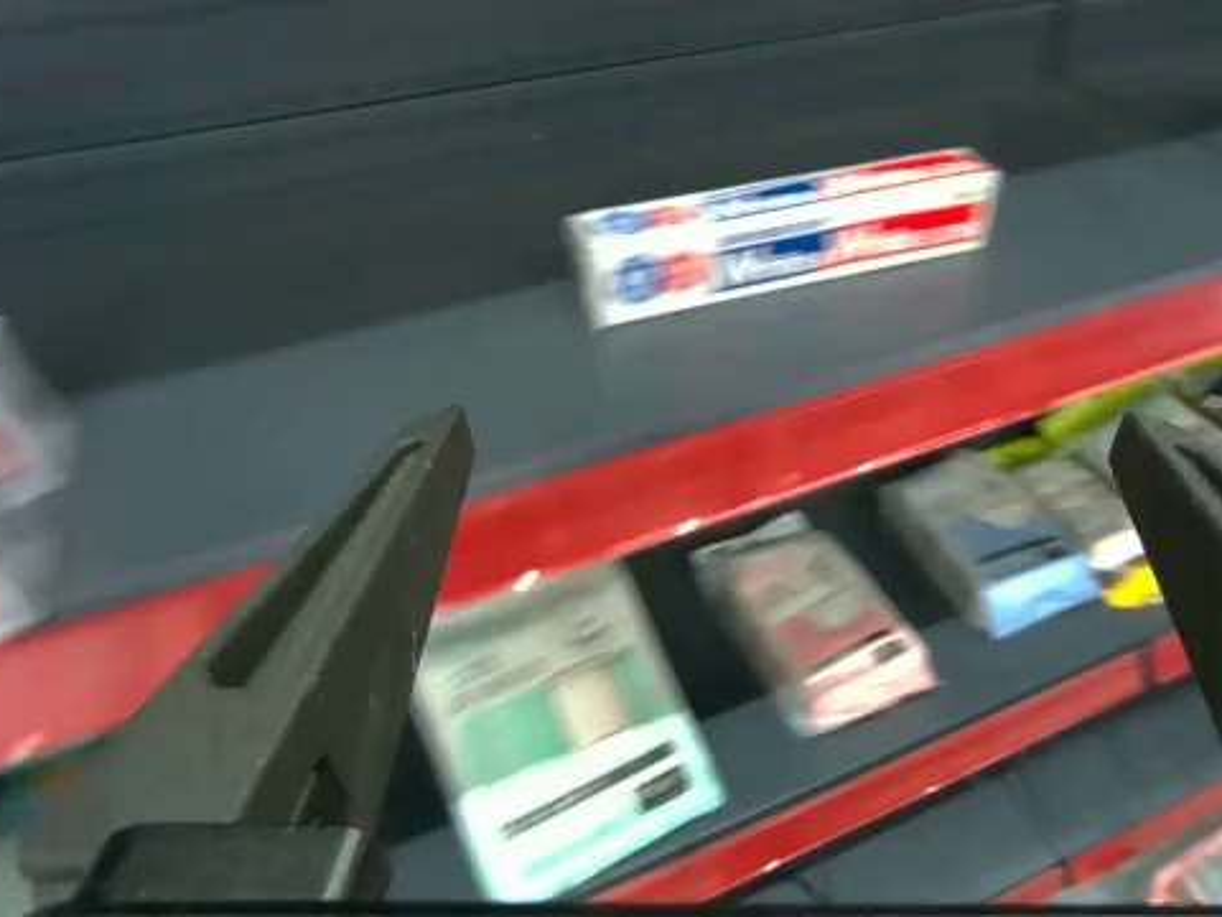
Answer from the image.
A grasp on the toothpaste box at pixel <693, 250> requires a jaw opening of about 4.9 centimetres.
